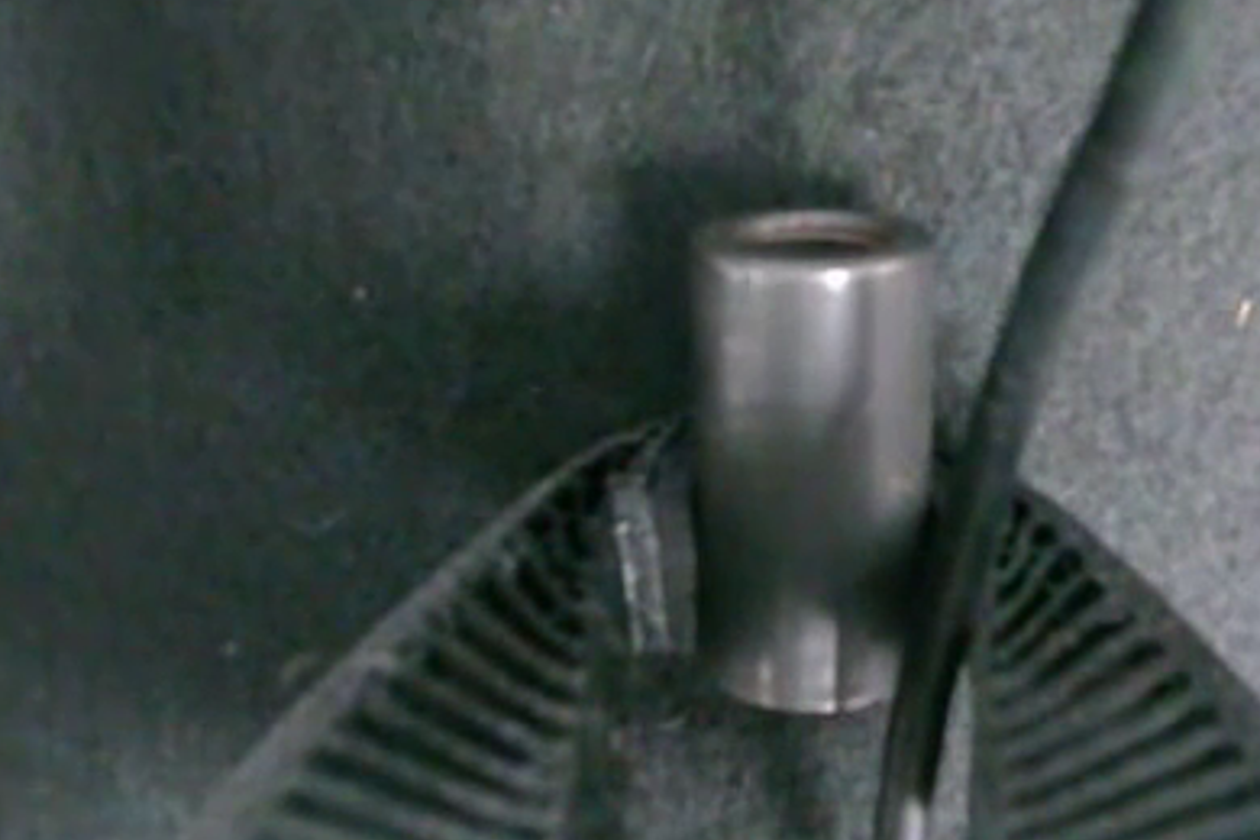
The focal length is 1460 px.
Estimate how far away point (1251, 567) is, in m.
0.12
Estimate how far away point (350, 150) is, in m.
0.12
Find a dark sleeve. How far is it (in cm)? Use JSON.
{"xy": [806, 441], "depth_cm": 10.5}
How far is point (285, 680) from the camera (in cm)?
12.5
